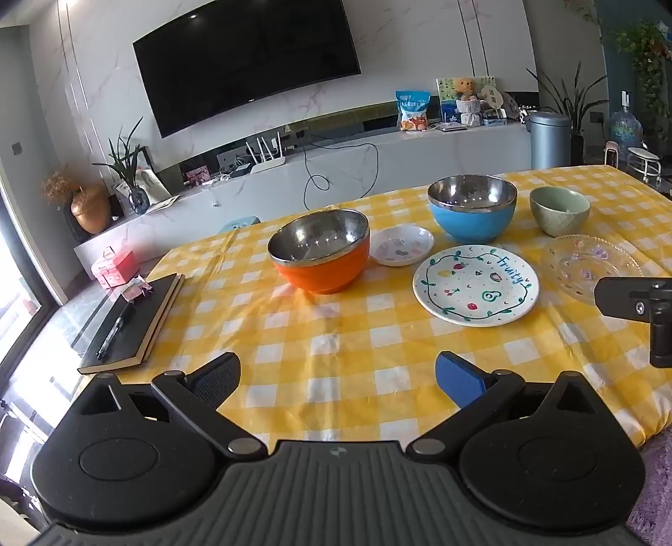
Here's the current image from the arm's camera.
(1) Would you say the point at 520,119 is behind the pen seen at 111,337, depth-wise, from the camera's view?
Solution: yes
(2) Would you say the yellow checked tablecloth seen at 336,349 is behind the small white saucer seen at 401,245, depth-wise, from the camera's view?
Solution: no
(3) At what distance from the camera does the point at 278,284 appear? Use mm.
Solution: 435mm
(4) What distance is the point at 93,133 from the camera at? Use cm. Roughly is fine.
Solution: 149cm
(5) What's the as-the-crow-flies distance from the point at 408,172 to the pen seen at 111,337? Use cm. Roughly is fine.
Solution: 151cm
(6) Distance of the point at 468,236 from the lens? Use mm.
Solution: 380mm
